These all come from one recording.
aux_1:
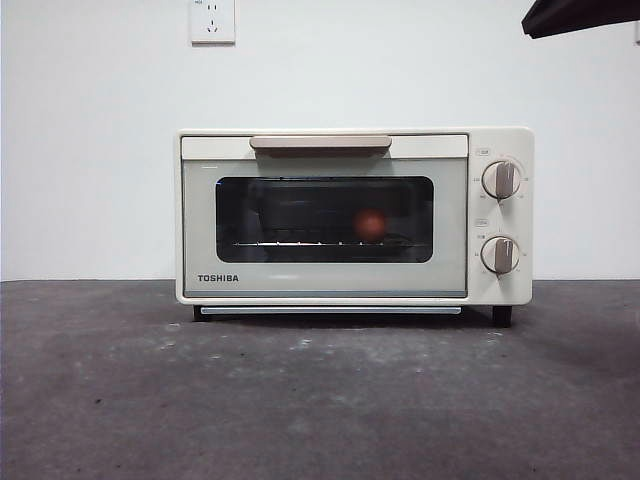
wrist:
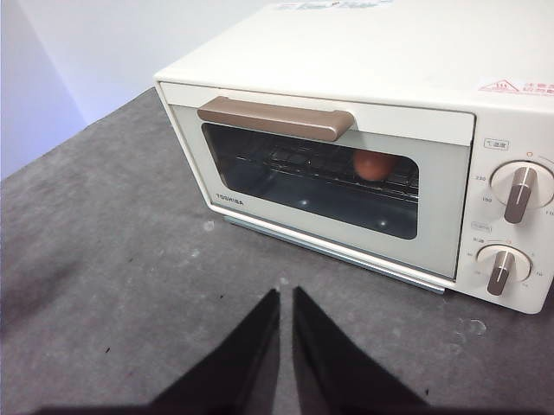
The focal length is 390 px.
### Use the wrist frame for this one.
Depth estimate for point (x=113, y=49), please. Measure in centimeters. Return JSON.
{"estimate_cm": 108.9}

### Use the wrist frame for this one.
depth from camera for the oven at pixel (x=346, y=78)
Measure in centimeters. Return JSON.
{"estimate_cm": 29.0}

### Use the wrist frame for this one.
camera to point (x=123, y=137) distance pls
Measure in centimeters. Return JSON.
{"estimate_cm": 75.6}

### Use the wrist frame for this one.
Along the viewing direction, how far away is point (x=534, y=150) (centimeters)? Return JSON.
{"estimate_cm": 22.8}

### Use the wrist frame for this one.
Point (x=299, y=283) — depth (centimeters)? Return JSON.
{"estimate_cm": 41.2}

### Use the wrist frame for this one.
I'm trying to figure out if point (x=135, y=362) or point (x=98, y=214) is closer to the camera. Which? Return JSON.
{"estimate": "point (x=135, y=362)"}

